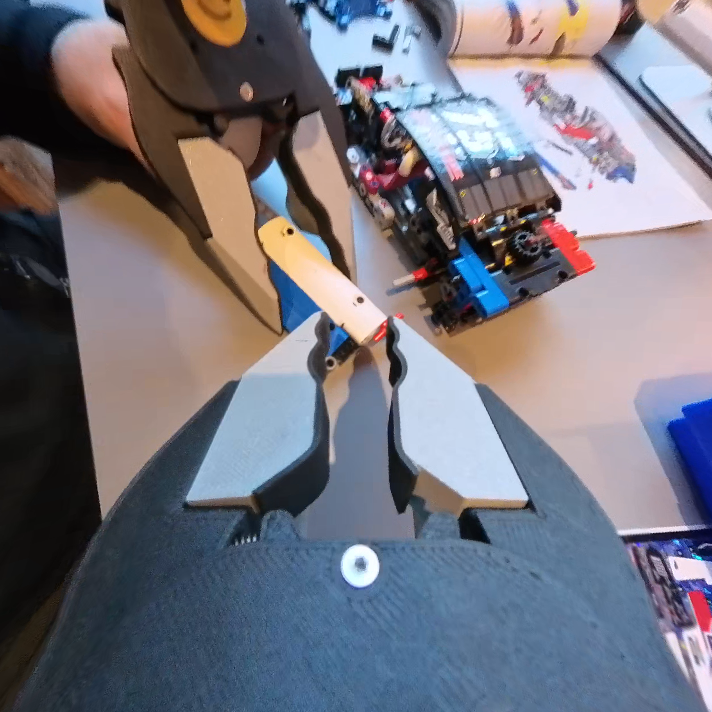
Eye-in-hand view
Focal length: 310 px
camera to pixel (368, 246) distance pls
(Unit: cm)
23.5 cm
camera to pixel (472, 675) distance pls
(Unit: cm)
4.0 cm
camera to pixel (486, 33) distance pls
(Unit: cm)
31.3 cm
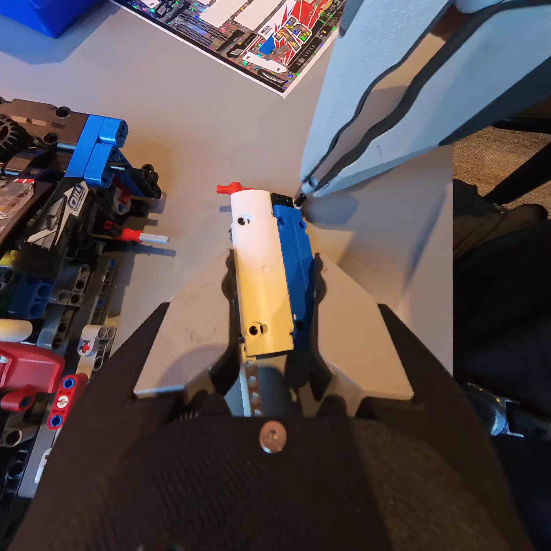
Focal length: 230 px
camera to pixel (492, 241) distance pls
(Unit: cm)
21.8 cm
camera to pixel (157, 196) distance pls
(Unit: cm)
14.5 cm
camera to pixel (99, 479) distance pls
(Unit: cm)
4.4 cm
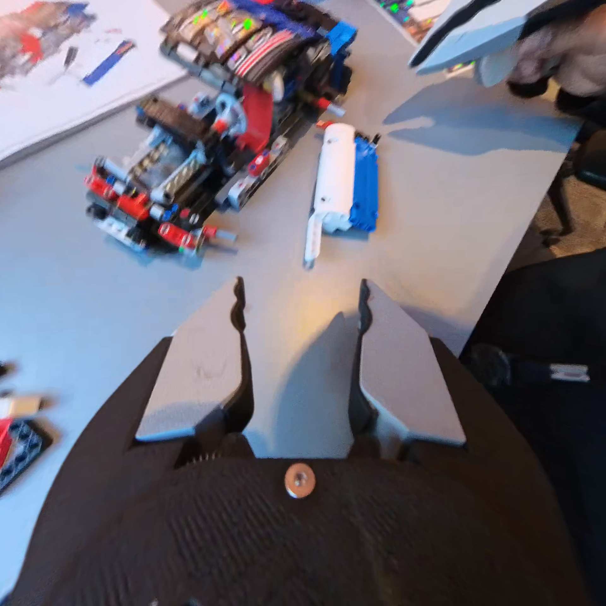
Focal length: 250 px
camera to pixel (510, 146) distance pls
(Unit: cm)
25.2 cm
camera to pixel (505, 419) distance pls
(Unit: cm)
6.5 cm
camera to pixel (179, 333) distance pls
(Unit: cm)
9.2 cm
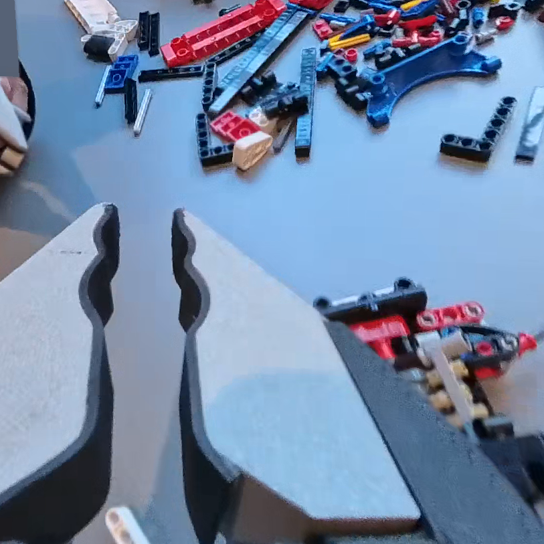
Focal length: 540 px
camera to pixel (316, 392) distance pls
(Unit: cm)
8.5 cm
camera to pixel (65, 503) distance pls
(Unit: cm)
6.6 cm
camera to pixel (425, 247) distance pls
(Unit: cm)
27.4 cm
